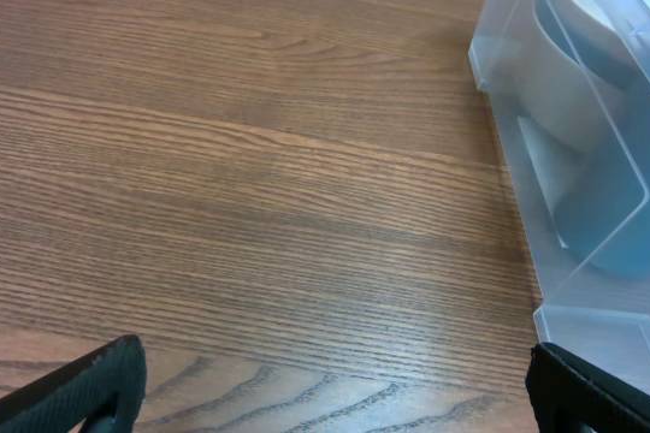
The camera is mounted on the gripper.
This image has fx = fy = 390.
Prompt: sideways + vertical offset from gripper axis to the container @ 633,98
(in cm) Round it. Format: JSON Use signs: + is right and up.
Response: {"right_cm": 12, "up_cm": 5}

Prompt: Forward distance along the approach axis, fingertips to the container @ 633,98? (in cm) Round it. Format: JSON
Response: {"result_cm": 10}

